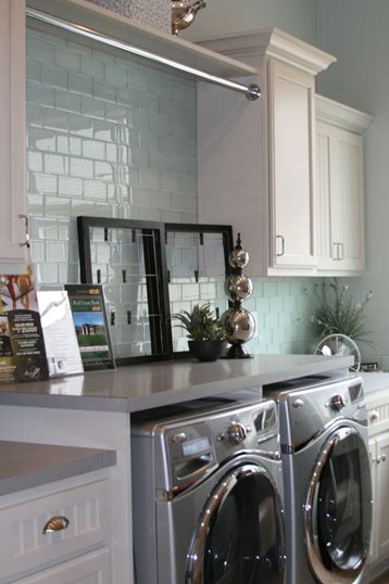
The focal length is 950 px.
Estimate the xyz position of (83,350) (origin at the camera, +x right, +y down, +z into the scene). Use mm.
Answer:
(-364, 190, 3107)

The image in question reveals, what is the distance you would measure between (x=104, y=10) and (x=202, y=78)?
0.75 metres

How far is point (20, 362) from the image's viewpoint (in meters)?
2.74

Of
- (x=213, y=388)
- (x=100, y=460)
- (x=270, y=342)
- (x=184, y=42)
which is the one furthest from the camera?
(x=270, y=342)

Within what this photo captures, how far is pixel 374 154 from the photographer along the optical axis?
5.18 m

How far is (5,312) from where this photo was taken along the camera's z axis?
9.06 ft

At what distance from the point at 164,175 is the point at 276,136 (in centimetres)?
52

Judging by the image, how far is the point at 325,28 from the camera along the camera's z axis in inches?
209

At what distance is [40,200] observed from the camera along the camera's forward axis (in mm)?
3091

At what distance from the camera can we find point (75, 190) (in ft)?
10.7

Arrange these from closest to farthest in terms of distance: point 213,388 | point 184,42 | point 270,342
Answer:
point 213,388, point 184,42, point 270,342

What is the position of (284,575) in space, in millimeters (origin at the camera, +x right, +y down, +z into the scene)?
(277, 878, 2925)

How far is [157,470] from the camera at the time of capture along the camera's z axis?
2.34 meters

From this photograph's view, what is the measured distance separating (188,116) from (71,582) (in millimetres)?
2287

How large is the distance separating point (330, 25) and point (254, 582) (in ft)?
11.5

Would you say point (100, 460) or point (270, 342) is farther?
point (270, 342)

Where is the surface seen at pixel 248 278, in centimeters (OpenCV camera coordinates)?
(22, -5, 381)

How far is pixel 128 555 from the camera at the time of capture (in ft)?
7.55

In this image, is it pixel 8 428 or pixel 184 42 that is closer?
pixel 8 428

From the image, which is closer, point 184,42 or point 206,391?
point 206,391

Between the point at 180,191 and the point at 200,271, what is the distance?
13.4 inches

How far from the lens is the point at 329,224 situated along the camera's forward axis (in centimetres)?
475

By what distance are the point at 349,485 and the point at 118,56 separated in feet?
5.85
